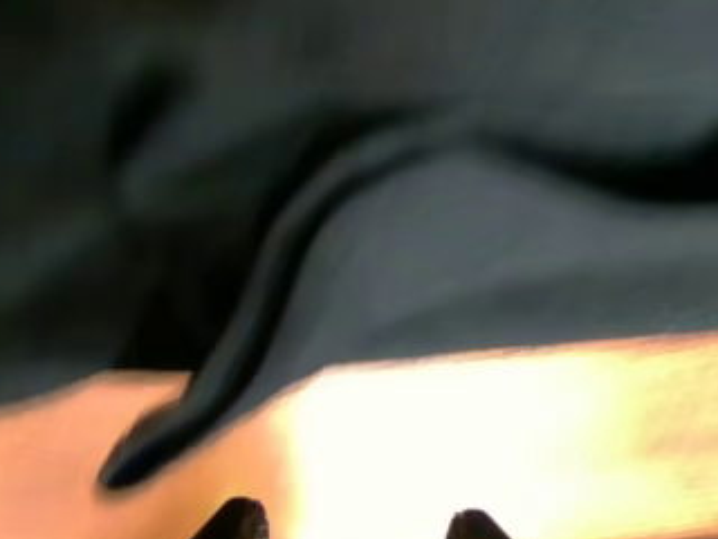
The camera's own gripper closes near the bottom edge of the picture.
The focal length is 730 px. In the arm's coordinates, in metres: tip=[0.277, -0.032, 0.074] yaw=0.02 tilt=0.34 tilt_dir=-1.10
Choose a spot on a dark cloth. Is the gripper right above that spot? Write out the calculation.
Dark cloth: at (256, 129)
Going straight down, the gripper lands at: (298, 161)
Gap right in the image: about -0.008 m
Gap up in the image: about 0.009 m
Image right, in the arm's axes = (cos(yaw), sin(yaw)) = (cos(0.02), sin(0.02)) = (1.000, 0.020)
Image up, in the arm's axes = (-sin(yaw), cos(yaw)) = (-0.020, 1.000)
Move = gap right * image right + gap up * image up = -0.008 * (1.000, 0.020) + 0.009 * (-0.020, 1.000) = (-0.008, 0.009) m
Goal = tip + move = (0.277, -0.032) + (-0.008, 0.009) = (0.269, -0.023) m
Distance to move = sqrt((-0.008)^2 + 0.009^2) = 0.012 m
Lined up (within 0.02 m)? 0.012 < 0.02, so yes
